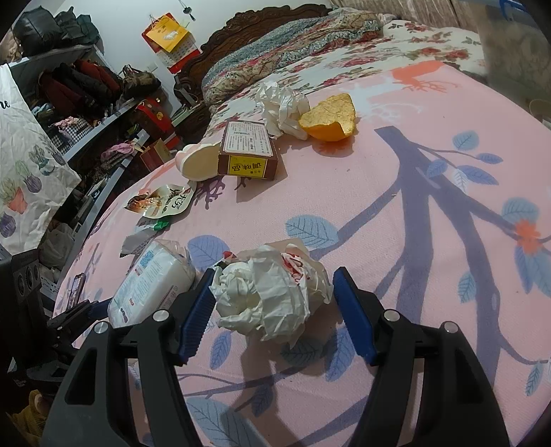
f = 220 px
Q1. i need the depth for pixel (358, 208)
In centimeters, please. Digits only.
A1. 15.4

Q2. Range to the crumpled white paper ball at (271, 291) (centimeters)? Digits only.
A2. 9.0

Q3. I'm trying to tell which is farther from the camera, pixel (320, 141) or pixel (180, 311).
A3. pixel (320, 141)

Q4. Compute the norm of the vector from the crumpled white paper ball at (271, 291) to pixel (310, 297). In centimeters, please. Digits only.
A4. 2.2

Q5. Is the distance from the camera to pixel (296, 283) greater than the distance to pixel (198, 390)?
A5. no

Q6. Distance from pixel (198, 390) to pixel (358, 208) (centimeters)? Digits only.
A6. 17.9

